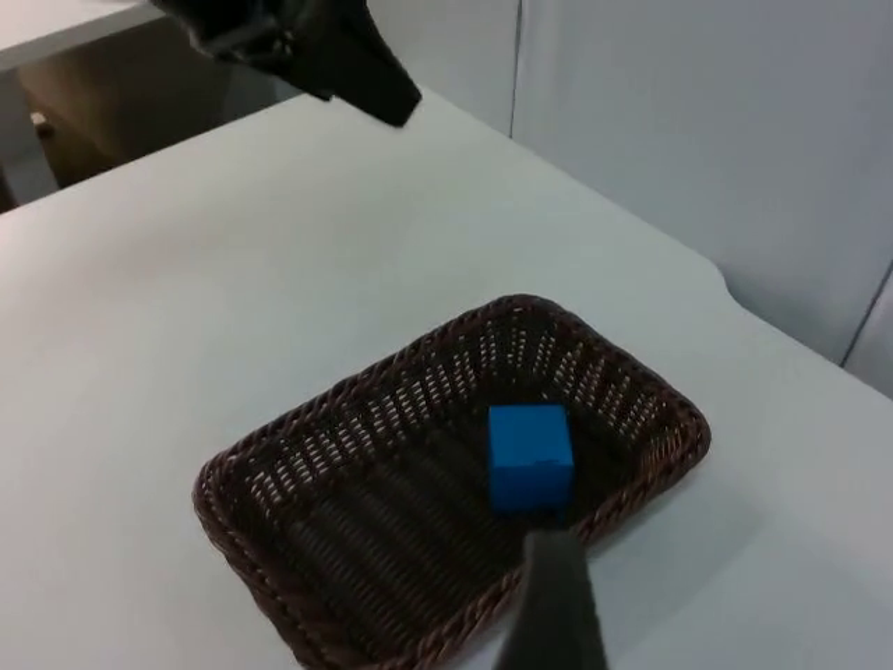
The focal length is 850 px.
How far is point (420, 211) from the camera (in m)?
0.818
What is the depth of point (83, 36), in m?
1.048
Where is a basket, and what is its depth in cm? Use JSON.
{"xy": [349, 512], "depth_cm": 57.2}
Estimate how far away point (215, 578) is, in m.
0.549
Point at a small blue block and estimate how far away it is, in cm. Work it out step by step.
Location: (532, 457)
Opposite edges: (530, 405), (530, 510)
Size in pixels = 510 - 405 = 105 px
Actual size ≈ 7.0 cm
Depth = focal length * actual size / size in pixels = 850 * 7.0 / 105 = 56.7 cm
